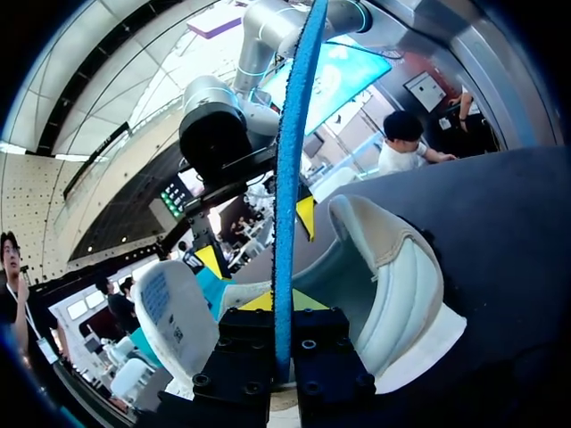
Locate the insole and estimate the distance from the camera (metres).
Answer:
(287, 169), 0.060 metres

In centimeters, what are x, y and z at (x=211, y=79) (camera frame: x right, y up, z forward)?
(-13.6, 25.8, 26.2)

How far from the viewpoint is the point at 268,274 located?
55.7cm

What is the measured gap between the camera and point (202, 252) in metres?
0.167

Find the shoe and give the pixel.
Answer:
(397, 285)

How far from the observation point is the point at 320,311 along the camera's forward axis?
82 millimetres

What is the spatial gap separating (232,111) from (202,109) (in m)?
0.030

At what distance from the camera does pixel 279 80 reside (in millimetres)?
1360

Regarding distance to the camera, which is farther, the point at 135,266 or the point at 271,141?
the point at 135,266

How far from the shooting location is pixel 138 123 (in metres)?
4.037

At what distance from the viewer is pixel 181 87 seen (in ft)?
13.502

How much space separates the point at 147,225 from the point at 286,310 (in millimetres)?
8180

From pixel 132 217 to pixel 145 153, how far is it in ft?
9.174

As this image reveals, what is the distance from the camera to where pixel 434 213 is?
198 mm

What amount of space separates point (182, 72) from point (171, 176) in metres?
3.840

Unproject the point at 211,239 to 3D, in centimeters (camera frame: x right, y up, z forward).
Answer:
(-7.2, -2.1, 17.8)

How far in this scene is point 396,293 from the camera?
68mm

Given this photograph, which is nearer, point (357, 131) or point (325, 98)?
point (325, 98)

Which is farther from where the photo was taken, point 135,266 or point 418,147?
point 135,266
